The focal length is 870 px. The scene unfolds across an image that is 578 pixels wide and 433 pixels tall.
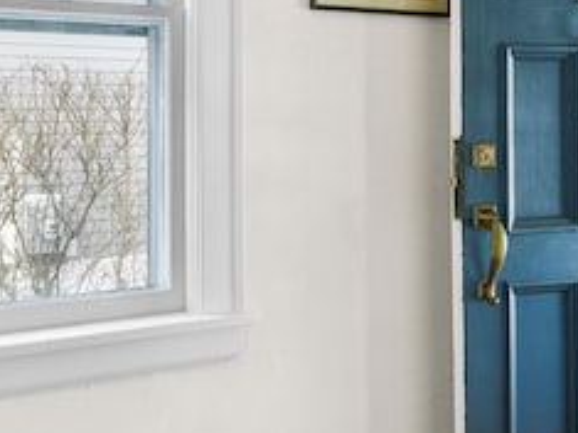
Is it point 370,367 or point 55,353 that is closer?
point 55,353

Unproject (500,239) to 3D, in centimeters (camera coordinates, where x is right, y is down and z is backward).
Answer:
(53, 5, -226)

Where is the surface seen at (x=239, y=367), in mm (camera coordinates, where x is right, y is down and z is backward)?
(-121, 357, -2131)

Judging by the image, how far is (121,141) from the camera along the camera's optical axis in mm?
2002

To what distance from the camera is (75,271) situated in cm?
197

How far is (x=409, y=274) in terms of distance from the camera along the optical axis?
2381 millimetres

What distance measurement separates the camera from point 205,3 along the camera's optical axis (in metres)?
1.98

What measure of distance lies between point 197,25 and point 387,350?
99 centimetres

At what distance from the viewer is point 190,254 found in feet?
6.78

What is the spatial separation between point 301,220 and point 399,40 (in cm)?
55

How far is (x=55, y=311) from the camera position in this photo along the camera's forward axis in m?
1.93

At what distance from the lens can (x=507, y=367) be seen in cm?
235

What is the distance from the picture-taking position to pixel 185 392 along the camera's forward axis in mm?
2057

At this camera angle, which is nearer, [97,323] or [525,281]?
[97,323]

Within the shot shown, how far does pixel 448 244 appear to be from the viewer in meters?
2.43

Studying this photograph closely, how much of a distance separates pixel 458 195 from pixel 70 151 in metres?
0.99

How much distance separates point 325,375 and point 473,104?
781mm

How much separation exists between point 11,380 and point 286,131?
857 millimetres

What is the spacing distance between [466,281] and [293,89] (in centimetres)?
66

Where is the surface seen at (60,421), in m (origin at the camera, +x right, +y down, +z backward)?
(-0.49, 0.44, -1.90)
